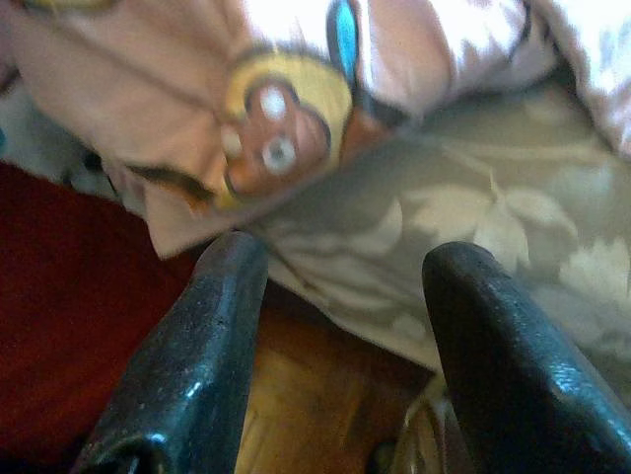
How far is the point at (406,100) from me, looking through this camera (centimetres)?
17.1 cm

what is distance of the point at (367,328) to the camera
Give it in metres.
0.378 m

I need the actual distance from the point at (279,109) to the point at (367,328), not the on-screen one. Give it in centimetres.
27.0 cm

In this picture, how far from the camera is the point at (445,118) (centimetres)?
21.2 cm

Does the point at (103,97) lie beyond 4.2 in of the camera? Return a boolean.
true

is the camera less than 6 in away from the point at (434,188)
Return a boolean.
false

